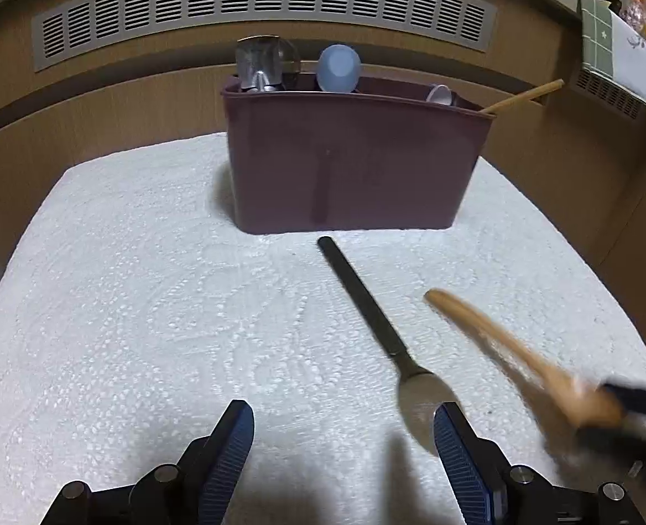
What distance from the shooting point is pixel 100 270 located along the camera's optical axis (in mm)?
210

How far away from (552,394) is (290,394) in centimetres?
13.9

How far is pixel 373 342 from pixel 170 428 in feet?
0.381

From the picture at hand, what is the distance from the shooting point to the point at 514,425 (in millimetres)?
144

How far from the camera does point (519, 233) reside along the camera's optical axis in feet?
0.932

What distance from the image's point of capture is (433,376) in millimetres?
165

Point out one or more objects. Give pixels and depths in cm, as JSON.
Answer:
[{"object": "maroon utensil bin", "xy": [352, 162], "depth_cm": 21.8}, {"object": "white textured mat", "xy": [120, 301], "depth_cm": 19.1}, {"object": "blue spoon", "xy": [338, 68], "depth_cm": 23.2}, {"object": "wooden stick", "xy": [524, 96], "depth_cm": 18.9}, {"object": "wooden spoon", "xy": [556, 380], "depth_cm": 14.1}, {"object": "black-handled spoon", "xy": [369, 306], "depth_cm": 19.8}]

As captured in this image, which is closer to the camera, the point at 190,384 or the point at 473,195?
the point at 190,384

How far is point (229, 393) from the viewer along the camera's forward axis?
15.3 centimetres

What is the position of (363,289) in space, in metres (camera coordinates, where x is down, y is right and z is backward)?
(0.016, 0.025, -0.209)

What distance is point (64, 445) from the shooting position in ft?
0.384

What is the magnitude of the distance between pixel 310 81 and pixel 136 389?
242 mm

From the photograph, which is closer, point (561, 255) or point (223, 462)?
point (223, 462)

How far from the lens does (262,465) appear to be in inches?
5.01

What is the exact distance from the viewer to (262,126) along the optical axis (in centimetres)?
19.2

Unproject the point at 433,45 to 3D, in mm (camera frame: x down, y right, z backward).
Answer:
(-294, 137, -367)

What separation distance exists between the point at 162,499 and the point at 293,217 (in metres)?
0.203

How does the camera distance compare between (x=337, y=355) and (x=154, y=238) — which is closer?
(x=337, y=355)
